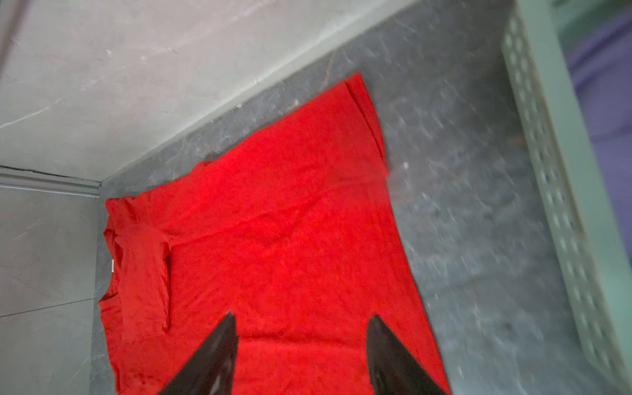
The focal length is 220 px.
Estimate the left/right move needed to align the gripper with the red cloth near (268, 237). left by 4.3 cm
Distance from the jaw tips to the red cloth near (268, 237) along the approach axis? 17.9 cm
